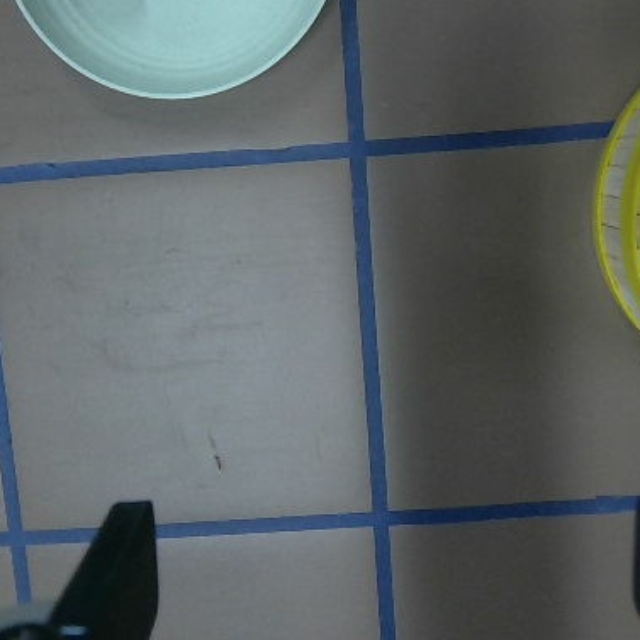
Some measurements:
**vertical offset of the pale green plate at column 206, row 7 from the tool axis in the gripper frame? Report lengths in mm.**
Up 161 millimetres.

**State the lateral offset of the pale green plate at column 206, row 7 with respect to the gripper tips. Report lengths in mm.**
Left 87 millimetres.

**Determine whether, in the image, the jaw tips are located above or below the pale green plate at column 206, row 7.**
Below.

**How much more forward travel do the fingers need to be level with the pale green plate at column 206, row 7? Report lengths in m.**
Around 0.333 metres.

